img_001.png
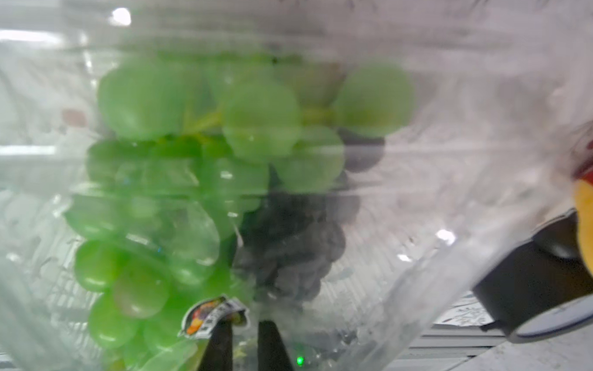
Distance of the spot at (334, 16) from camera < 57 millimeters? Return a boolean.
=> False
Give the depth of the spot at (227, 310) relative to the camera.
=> 102 millimeters
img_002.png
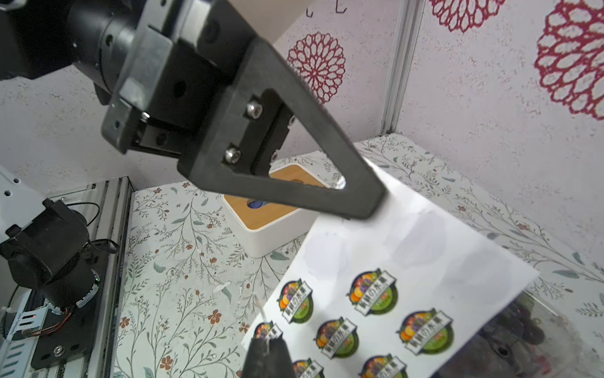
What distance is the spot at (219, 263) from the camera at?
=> 458 millimeters
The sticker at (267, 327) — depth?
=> 130 millimeters
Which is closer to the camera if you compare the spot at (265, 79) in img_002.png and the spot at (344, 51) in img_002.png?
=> The spot at (265, 79) in img_002.png
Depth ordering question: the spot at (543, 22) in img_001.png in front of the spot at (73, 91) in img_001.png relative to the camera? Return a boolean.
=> False
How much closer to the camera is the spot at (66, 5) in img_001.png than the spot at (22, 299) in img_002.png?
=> 314 millimeters
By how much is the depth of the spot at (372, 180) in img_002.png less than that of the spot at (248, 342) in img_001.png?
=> 96 millimeters
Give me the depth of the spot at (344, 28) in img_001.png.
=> 101 millimeters
